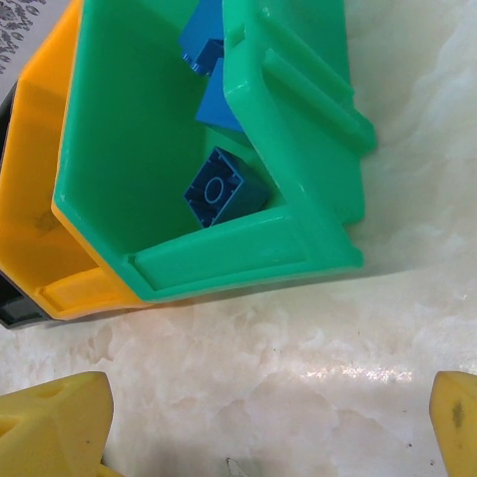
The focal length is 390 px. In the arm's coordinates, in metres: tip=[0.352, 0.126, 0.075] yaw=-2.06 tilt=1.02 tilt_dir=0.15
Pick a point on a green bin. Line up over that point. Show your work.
Green bin: at (288, 239)
Going straight down, the gripper lands at: (397, 382)
Gap right in the picture ≈ -0.014 m
Gap up in the picture ≈ 0.047 m
Picture right, in the arm's axes = (cos(yaw), sin(yaw)) = (cos(-2.06), sin(-2.06)) = (-0.470, -0.883)
Picture up, in the arm's axes = (-sin(yaw), cos(yaw)) = (0.883, -0.470)
Move = gap right * picture right + gap up * picture up = -0.014 * (-0.470, -0.883) + 0.047 * (0.883, -0.470) = (0.048, -0.010) m
Target = tip + move = (0.352, 0.126) + (0.048, -0.010) = (0.400, 0.116) m
Distance to move = sqrt(0.048^2 + (-0.010)^2) = 0.049 m
Lined up before moving (within 0.02 m)? 0.049 >= 0.02, so no
